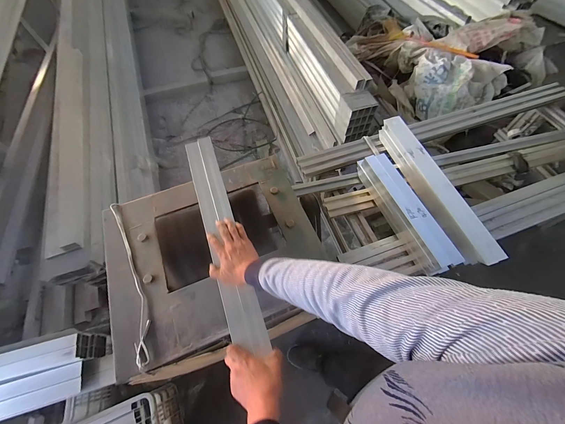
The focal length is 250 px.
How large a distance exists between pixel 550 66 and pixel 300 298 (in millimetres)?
2495

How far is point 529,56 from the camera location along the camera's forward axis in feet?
5.776

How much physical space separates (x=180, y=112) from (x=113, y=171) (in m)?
0.851

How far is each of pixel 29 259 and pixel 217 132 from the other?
134.5cm

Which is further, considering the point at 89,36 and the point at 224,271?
the point at 89,36

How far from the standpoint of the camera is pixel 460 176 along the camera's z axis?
50.30 inches

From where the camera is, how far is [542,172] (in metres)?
1.348

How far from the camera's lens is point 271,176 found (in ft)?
2.755

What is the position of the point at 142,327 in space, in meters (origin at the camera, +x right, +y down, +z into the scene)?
(-0.347, 0.286, 0.620)

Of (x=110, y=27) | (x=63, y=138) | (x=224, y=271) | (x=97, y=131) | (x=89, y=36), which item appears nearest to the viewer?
(x=224, y=271)

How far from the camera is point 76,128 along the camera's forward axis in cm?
125.8

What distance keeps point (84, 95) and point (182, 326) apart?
146.6 cm

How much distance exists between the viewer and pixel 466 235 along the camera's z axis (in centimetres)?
83.1

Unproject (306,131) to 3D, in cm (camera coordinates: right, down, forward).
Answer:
(16.1, -53.9, 168.2)

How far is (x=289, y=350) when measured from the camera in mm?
1229

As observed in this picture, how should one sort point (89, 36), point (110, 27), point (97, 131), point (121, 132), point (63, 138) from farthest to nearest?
1. point (110, 27)
2. point (89, 36)
3. point (121, 132)
4. point (97, 131)
5. point (63, 138)

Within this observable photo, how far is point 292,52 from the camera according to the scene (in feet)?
5.908

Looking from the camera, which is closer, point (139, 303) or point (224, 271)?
point (224, 271)

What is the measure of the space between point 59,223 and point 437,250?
1.422 m

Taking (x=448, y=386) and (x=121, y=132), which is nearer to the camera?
(x=448, y=386)

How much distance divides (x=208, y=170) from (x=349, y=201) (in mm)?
590

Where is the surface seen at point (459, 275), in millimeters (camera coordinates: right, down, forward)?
(988, 353, 1391)

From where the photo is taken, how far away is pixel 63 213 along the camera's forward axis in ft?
3.436
